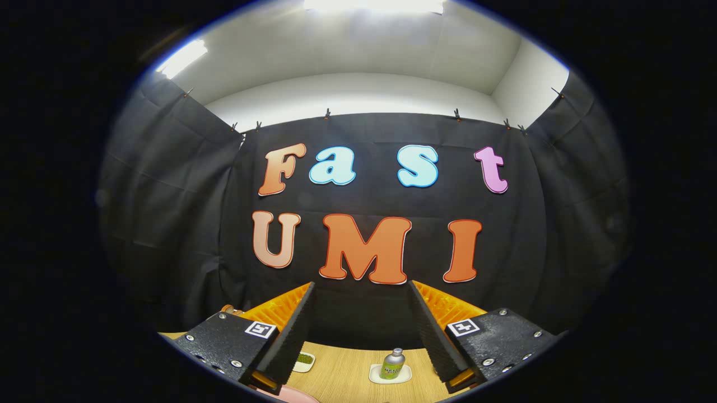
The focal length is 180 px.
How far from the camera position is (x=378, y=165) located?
0.811 meters

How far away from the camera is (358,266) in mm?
696

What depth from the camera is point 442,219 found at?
700 millimetres

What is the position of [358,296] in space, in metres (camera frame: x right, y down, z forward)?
(-0.018, 0.404, 0.662)

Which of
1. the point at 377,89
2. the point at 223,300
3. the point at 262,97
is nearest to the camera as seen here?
the point at 223,300

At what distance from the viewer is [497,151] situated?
73.2cm

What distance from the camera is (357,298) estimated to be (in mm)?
660

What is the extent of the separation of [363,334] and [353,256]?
16.12 inches

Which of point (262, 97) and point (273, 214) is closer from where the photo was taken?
point (273, 214)

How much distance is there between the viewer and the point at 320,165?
33.93 inches

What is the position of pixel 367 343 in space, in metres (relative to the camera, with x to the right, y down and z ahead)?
(0.019, 0.669, 0.587)

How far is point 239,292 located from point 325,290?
22.75 inches

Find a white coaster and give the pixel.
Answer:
[373, 375]

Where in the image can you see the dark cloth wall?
(168, 184)

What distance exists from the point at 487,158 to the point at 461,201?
319mm

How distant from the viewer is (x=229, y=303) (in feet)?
2.363

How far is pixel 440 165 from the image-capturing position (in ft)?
2.509

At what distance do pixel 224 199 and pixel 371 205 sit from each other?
0.870m
